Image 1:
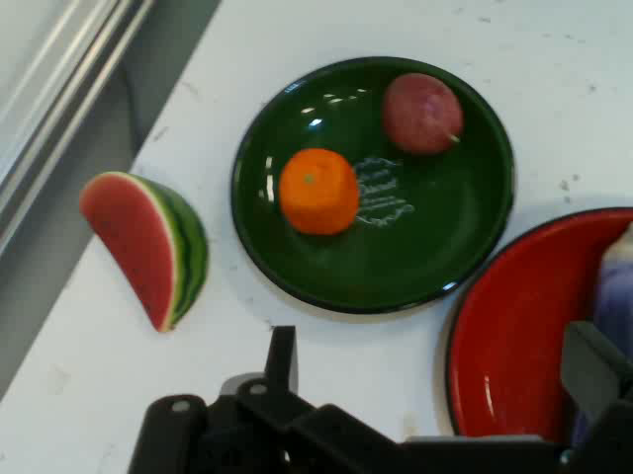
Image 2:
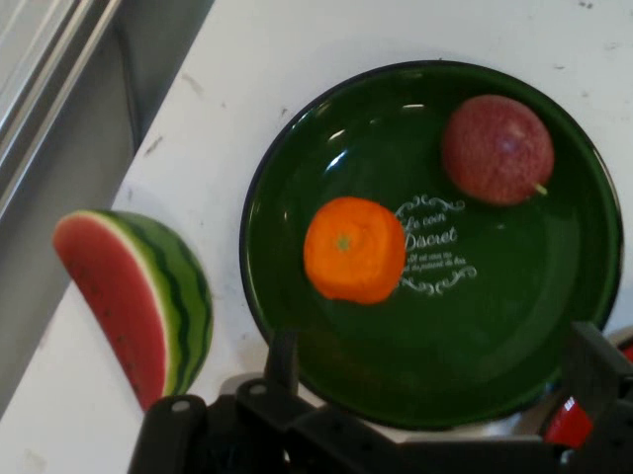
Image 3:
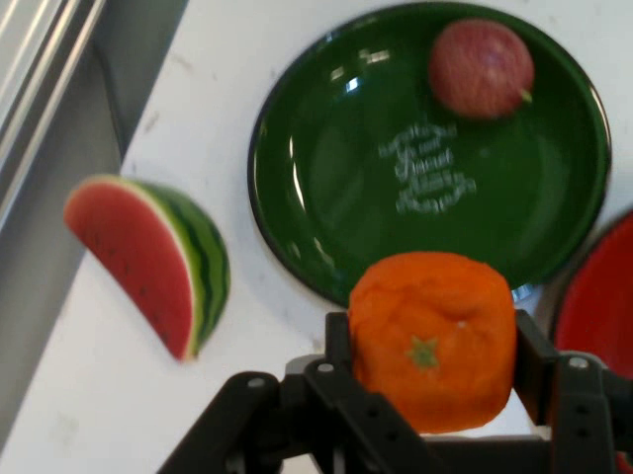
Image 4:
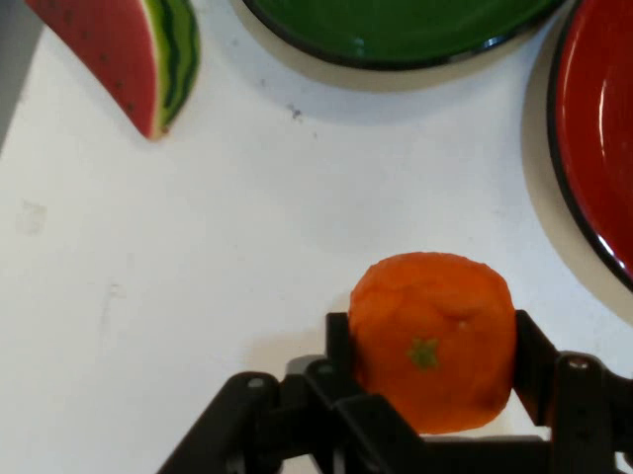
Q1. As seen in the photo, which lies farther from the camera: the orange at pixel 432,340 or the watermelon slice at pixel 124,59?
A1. the watermelon slice

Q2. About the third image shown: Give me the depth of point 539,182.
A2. approx. 38.3 centimetres

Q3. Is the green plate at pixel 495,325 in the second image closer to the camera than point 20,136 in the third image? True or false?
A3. true

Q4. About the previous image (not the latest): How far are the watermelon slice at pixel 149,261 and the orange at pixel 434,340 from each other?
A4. approx. 26.4 centimetres

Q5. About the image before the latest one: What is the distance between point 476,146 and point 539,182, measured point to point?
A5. approx. 4.6 centimetres

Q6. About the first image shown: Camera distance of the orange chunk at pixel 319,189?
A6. approx. 45.1 centimetres

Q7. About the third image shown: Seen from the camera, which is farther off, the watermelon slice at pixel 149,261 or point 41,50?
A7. point 41,50

